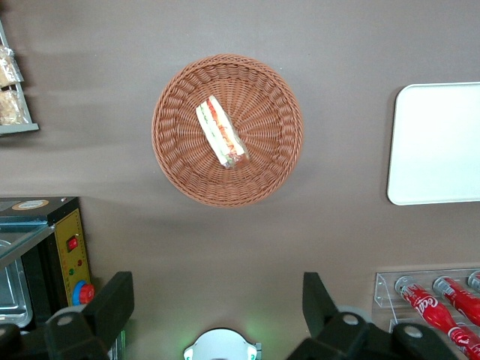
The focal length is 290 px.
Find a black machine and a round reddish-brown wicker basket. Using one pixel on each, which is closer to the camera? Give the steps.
Black machine: at (45, 255), depth ≈ 53.2 cm
Round reddish-brown wicker basket: at (180, 165), depth ≈ 60.5 cm
Compare the depths: 53.2 < 60.5
Closer to the camera: black machine
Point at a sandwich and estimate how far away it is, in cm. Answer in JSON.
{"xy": [220, 134], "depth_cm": 51.7}
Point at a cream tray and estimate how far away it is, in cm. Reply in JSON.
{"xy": [439, 142], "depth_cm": 63.7}
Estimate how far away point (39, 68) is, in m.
0.57
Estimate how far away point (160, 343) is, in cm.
75.3
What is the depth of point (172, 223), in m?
0.67
